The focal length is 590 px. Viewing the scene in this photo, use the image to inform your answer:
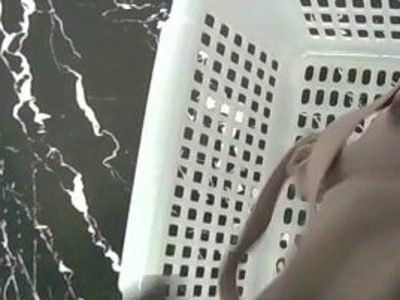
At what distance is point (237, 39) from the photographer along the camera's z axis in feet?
1.134

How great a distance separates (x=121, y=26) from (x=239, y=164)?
16.5 centimetres

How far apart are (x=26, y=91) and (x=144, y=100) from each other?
0.101 meters

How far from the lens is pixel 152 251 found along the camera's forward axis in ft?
0.968

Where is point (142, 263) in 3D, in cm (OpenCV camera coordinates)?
(-2.8, 5.6, 29.2)

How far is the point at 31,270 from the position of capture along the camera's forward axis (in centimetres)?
44.5

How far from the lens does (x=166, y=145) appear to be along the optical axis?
0.303 m

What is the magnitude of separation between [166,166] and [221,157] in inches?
1.74

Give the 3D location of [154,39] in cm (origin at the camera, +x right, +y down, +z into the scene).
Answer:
(-3.1, -7.9, 44.3)

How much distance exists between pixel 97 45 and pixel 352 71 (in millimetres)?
194

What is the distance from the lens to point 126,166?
1.416ft

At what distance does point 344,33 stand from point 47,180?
24.1 centimetres

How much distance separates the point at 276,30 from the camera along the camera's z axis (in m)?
0.359

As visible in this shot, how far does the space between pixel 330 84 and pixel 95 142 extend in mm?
177

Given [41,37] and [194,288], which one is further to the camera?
[41,37]

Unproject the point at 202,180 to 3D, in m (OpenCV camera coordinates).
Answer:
(0.002, 0.017, 0.324)

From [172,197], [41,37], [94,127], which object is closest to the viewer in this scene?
[172,197]

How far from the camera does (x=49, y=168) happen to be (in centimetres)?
45.6

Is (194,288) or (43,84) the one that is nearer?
(194,288)

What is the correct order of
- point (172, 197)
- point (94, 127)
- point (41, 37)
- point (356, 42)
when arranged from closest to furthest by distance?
point (172, 197) < point (356, 42) < point (94, 127) < point (41, 37)

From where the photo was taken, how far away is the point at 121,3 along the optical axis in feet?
1.510

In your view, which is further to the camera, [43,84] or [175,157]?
[43,84]

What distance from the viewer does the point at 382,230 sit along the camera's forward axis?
0.125 metres
